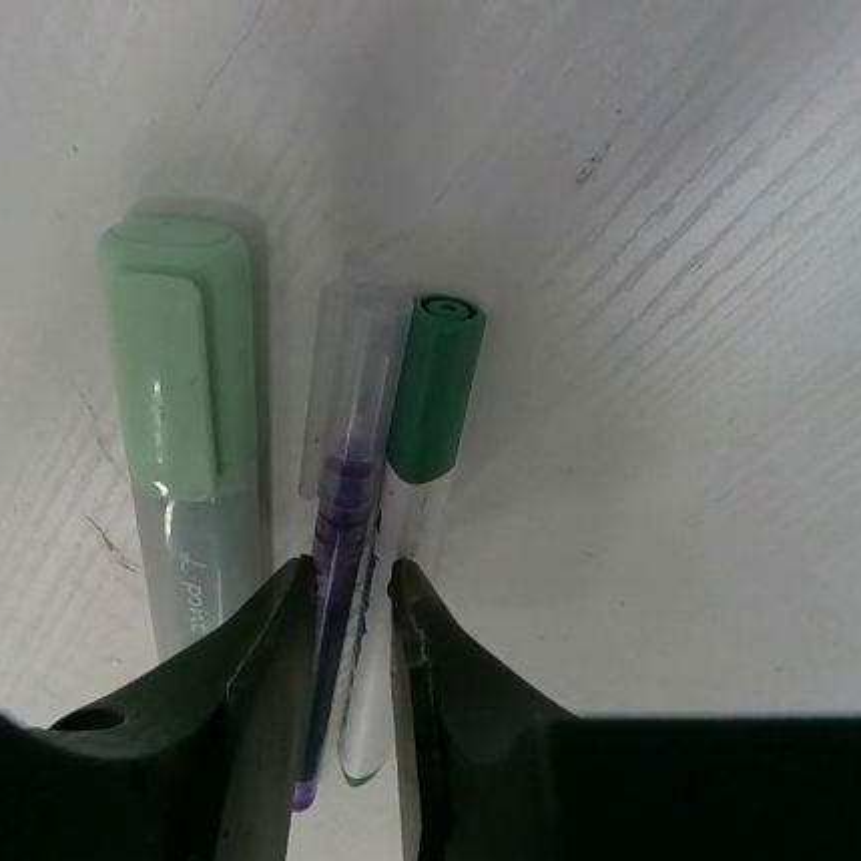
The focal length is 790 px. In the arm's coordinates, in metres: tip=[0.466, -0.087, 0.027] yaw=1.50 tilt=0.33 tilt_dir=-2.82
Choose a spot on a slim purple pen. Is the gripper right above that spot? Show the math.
Slim purple pen: pixel (364, 322)
Where the gripper would land: (355, 562)
Offset right in the image ≈ 0.003 m
Offset up in the image ≈ 0.049 m
Image right, in the arm's axes = (cos(yaw), sin(yaw)) = (cos(1.50), sin(1.50)) = (0.071, 0.997)
Image up, in the arm's axes = (-sin(yaw), cos(yaw)) = (-0.997, 0.071)
Move = offset right · image right + offset up · image up = 0.003 · (0.071, 0.997) + 0.049 · (-0.997, 0.071) = (-0.049, 0.006) m
Goal = tip + move = (0.466, -0.087) + (-0.049, 0.006) = (0.417, -0.081) m
Distance to move = √((-0.049)² + 0.006²) = 0.049 m
Lined up (within 0.02 m)? 0.049 ≥ 0.02, so no
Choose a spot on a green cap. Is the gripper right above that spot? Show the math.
Green cap: pixel (448, 326)
Where the gripper would land: (355, 562)
Offset right in the image ≈ 0.016 m
Offset up in the image ≈ 0.050 m
Image right, in the arm's axes = (cos(yaw), sin(yaw)) = (cos(1.50), sin(1.50)) = (0.071, 0.997)
Image up, in the arm's axes = (-sin(yaw), cos(yaw)) = (-0.997, 0.071)
Move = offset right · image right + offset up · image up = 0.016 · (0.071, 0.997) + 0.050 · (-0.997, 0.071) = (-0.049, 0.020) m
Goal = tip + move = (0.466, -0.087) + (-0.049, 0.020) = (0.417, -0.067) m
Distance to move = √((-0.049)² + 0.020²) = 0.053 m
Lined up (within 0.02 m)? 0.053 ≥ 0.02, so no
